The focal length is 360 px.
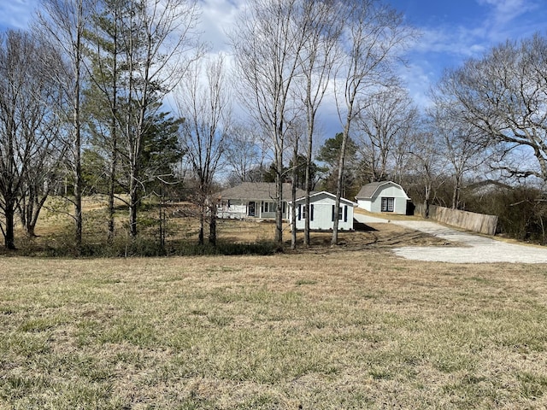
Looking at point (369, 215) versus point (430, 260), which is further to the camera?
point (369, 215)

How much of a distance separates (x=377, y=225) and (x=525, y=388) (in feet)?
91.4

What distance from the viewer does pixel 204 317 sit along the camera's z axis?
4480 millimetres

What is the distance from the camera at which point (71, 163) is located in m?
13.7

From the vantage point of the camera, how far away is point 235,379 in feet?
9.37

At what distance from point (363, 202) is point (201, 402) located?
43.0 meters

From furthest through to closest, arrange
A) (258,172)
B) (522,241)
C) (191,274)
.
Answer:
(258,172) → (522,241) → (191,274)

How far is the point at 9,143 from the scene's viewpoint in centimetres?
1458

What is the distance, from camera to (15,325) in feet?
13.0

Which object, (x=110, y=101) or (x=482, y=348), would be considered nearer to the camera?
(x=482, y=348)

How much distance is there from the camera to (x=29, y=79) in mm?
14820

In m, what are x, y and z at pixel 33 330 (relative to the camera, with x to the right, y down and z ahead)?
(-2.52, 1.31, 3.80)

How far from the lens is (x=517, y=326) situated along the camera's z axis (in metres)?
4.28

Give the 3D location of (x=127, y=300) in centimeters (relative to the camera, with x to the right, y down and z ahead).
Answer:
(-207, 135, 515)

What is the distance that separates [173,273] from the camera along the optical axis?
7773 mm

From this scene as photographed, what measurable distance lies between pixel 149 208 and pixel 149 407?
14461 millimetres

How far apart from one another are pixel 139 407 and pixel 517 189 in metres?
24.9

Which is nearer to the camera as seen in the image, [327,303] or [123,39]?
[327,303]

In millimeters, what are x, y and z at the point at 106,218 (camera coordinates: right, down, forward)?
(-7095, 562, 15398)

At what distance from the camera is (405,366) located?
314cm

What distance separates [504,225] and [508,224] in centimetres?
77

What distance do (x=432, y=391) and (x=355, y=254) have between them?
13.6 metres

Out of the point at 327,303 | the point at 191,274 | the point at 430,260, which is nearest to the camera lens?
the point at 327,303
